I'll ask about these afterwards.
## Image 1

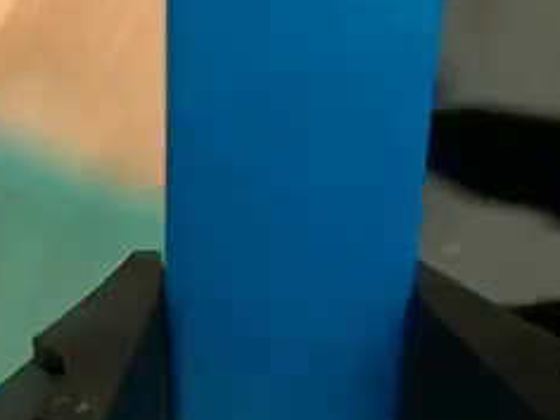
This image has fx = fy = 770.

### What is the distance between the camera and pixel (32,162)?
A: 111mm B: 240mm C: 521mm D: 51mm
B

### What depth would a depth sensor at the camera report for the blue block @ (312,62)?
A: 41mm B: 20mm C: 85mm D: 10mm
C

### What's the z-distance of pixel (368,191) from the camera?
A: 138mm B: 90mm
B

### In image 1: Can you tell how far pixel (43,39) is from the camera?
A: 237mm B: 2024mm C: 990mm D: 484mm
A

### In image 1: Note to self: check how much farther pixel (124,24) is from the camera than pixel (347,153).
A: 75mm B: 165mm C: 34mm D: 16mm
B

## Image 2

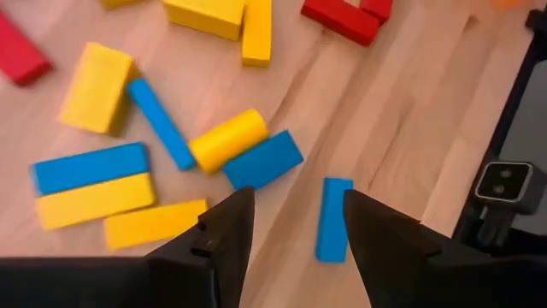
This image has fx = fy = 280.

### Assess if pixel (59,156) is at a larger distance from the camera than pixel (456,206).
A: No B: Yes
A

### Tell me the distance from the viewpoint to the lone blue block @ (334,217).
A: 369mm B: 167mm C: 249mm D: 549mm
C

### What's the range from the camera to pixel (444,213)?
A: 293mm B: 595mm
A

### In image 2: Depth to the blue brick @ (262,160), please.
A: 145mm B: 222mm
B

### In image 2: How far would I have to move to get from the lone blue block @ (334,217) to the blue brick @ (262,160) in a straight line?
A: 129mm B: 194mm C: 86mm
C

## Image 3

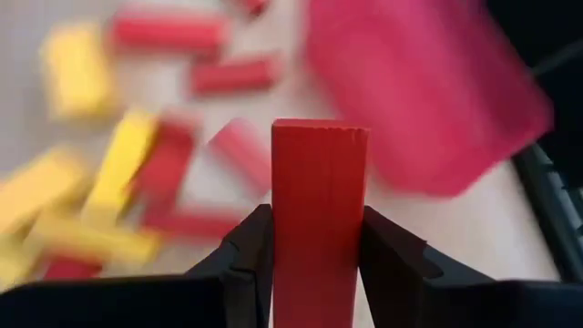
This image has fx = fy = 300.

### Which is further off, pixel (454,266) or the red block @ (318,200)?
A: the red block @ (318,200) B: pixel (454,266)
A

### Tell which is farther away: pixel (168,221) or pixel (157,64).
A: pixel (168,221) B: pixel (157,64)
B

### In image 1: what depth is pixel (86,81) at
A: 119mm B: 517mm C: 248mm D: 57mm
C

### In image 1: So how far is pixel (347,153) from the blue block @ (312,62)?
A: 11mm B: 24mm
A

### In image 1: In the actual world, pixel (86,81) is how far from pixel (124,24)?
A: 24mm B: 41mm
A

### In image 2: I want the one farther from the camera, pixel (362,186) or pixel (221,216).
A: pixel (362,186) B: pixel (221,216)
A

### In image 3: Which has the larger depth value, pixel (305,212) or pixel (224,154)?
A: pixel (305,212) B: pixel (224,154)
B

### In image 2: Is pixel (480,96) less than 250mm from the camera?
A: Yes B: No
B

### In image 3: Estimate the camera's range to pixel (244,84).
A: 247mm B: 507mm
A

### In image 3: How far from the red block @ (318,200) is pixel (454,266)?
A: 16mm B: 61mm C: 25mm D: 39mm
D

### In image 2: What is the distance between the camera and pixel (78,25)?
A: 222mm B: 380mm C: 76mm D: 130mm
A

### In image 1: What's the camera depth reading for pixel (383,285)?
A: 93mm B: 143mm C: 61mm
A

